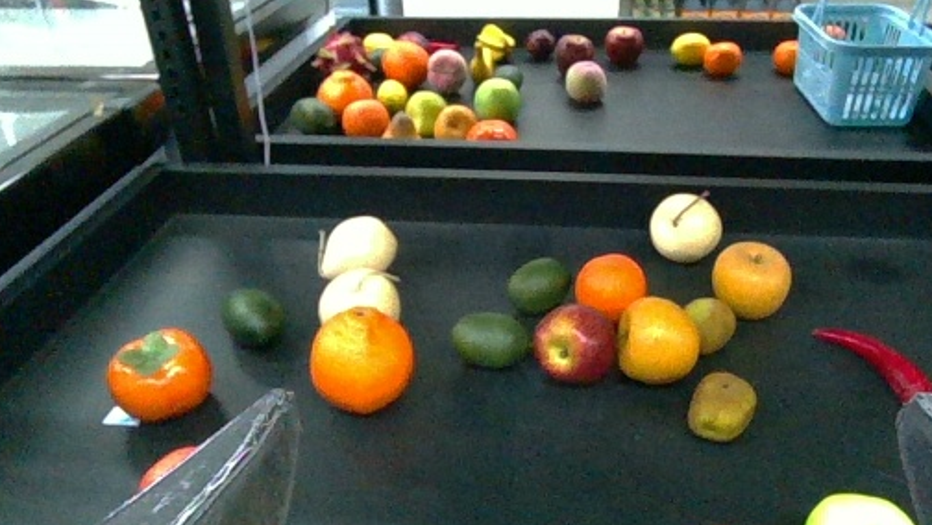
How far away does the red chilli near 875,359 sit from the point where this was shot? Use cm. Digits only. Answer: 74.9
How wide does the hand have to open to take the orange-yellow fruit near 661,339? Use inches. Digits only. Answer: 3.1
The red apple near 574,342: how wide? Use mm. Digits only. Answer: 80
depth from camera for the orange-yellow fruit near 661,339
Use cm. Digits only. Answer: 71.3
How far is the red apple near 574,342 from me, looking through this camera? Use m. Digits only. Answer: 0.710
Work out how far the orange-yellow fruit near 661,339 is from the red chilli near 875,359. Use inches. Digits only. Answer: 9.1
